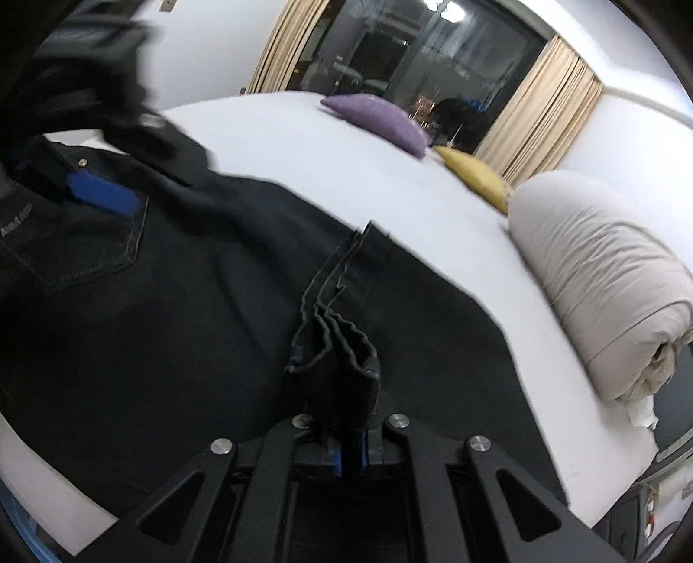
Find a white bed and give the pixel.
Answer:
(329, 173)

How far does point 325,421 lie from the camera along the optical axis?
8.4 cm

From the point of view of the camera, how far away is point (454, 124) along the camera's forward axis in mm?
2154

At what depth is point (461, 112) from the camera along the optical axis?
6.602 feet

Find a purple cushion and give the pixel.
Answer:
(377, 121)

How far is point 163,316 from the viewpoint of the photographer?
4.97 inches

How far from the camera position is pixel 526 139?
1.989m

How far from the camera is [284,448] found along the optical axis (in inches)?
2.74

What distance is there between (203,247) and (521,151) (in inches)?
124.76

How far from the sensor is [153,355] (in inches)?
4.41

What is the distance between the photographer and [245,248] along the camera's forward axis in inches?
7.12

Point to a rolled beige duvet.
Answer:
[607, 282]

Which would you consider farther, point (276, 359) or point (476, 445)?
point (276, 359)

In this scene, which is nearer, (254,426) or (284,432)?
(284,432)

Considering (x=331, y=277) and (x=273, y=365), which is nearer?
(x=273, y=365)

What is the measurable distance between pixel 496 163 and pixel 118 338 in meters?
3.188

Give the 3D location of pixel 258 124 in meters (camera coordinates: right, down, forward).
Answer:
(-0.189, -0.372, 0.462)

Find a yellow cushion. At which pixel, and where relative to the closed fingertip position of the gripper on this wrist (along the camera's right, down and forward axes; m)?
[477,173], offset (0.560, -0.583, 0.852)

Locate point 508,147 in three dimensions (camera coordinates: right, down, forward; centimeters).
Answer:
(170.4, -161.0, 214.4)
